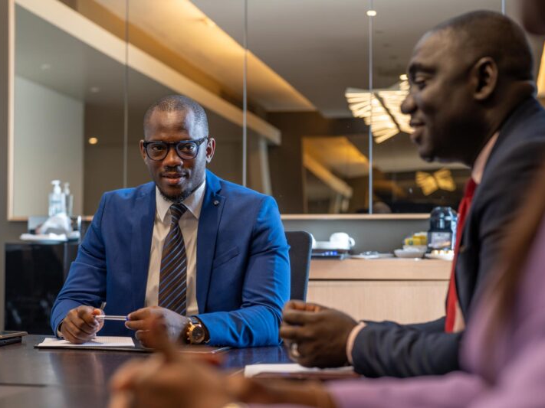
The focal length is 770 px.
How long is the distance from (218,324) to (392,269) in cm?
234

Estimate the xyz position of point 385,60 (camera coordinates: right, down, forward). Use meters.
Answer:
(0.68, -0.87, 4.64)

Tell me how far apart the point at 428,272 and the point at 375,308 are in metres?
0.34

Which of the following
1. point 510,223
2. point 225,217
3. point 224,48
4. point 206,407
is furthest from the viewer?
point 224,48

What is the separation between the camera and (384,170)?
15.2ft

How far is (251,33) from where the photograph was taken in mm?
4798

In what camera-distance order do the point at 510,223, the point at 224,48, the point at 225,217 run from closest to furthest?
1. the point at 510,223
2. the point at 225,217
3. the point at 224,48

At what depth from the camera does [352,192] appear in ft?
15.3

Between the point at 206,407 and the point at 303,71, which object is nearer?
the point at 206,407

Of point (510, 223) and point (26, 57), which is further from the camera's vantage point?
point (26, 57)

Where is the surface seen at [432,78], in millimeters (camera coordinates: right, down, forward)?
(274, -215, 1310)

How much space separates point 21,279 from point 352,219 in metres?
1.98

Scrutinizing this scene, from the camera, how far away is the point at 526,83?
1.26 m

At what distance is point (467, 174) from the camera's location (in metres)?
4.46

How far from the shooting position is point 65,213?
487 cm

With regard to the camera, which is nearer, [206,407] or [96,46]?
[206,407]

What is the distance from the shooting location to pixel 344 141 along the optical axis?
15.4 feet

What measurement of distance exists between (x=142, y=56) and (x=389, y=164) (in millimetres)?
1735

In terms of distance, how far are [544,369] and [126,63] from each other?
15.3 ft

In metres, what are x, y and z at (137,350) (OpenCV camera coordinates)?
(-0.31, 0.33, 1.76)

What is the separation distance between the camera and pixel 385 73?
464cm

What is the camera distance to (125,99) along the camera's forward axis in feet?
16.2

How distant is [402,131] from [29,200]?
2.40 metres
